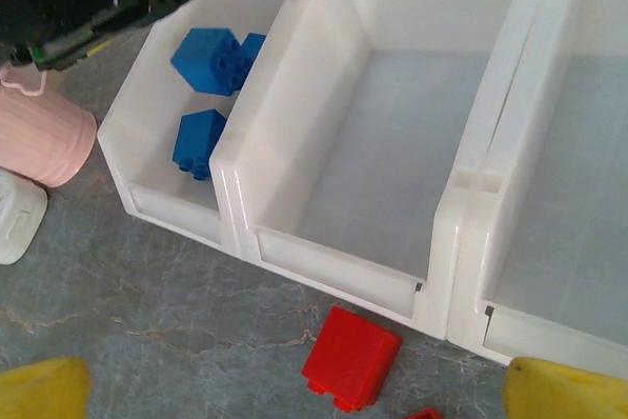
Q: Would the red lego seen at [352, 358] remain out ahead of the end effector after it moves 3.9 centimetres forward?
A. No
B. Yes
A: B
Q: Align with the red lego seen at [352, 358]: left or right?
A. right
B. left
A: A
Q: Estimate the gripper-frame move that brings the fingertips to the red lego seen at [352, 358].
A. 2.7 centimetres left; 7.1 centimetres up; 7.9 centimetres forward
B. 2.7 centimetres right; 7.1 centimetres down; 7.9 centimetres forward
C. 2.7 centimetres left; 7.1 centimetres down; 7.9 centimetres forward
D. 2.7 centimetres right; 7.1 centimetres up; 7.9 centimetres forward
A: B
